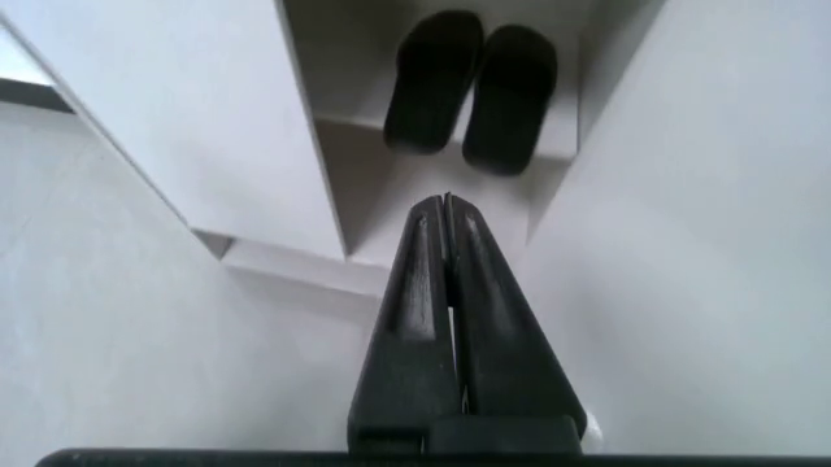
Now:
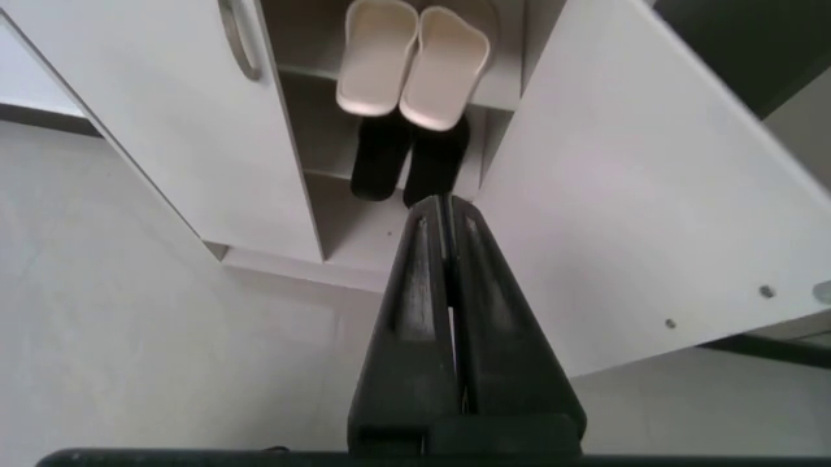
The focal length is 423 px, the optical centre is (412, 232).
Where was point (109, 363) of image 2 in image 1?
[79, 382]
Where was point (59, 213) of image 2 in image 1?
[51, 205]
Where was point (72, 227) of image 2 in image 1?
[63, 221]
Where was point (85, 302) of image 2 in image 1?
[63, 307]
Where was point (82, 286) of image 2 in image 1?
[63, 287]
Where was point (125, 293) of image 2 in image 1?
[110, 297]
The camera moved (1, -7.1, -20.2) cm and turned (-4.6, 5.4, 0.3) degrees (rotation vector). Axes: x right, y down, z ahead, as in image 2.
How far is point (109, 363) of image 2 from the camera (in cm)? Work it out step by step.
Match in image 1: (79, 382)
Lens distortion: small
Without the rotation = (79, 382) rotated by (4.6, -5.4, -0.3) degrees = (20, 357)
Shift in x = 20 - 109 = -89 px
Pixels from centre = 20 - 412 = -392 px
Depth = (focal length * move right - pixels from centre * move ahead) / shift = (423 * 1 - (-392) * (-20.2)) / (-89) = (423 - 7918.4) / (-89) = -7495.4 / (-89) = 84.2 cm
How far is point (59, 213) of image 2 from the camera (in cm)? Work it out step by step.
Match in image 1: (51, 205)
Lens distortion: small
Without the rotation = (51, 205) rotated by (4.6, -5.4, -0.3) degrees = (-28, 169)
Shift in x = -28 - 59 = -87 px
Pixels from centre = -28 - 412 = -440 px
Depth = (focal length * move right - pixels from centre * move ahead) / shift = (423 * 1 - (-440) * (-20.2)) / (-87) = (423 - 8888) / (-87) = -8465 / (-87) = 97.3 cm
